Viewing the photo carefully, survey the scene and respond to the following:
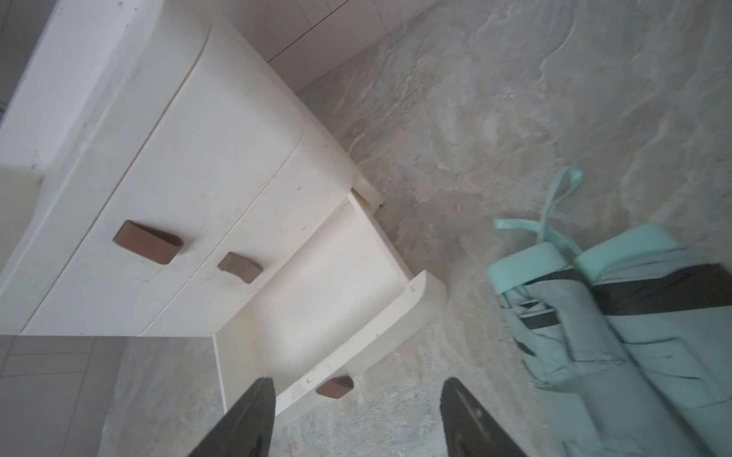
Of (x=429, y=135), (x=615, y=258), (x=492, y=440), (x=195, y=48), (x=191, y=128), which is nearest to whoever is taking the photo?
(x=492, y=440)

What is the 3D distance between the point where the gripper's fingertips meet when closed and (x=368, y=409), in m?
0.215

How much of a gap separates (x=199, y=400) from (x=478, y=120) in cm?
56.4

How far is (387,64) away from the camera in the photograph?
15.40 inches

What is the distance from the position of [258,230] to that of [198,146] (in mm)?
87

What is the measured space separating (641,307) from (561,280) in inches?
1.64

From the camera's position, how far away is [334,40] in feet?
1.367

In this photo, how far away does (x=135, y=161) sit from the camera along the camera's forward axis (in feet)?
0.505

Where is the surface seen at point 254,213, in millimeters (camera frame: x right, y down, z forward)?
(-87, -22, 221)

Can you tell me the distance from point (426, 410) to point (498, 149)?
25.7cm

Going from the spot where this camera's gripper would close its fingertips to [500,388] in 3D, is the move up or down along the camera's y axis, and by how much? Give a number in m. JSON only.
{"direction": "down", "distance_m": 0.067}

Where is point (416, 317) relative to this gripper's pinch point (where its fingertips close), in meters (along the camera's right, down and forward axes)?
(0.053, 0.012, 0.130)

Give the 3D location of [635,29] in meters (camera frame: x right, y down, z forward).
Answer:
(0.256, -0.180, 0.234)

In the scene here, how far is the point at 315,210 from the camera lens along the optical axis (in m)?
0.255

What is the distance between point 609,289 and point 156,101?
30.5 cm

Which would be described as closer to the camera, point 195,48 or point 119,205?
point 195,48

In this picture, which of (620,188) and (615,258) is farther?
(620,188)

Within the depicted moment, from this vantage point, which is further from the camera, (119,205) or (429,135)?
(429,135)

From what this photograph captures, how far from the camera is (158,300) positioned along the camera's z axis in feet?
0.783

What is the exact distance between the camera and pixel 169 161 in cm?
16.2

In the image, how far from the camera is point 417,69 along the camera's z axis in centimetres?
35.6

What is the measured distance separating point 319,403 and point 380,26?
509mm

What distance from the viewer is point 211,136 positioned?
164 millimetres

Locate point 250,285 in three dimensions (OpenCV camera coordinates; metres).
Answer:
(-0.117, 0.046, 0.285)

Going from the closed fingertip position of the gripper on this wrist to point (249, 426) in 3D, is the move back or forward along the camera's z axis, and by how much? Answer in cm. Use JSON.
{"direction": "back", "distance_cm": 2.2}

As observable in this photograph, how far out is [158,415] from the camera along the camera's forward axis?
473 mm

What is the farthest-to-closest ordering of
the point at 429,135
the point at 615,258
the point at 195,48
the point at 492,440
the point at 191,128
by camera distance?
the point at 429,135, the point at 615,258, the point at 191,128, the point at 195,48, the point at 492,440
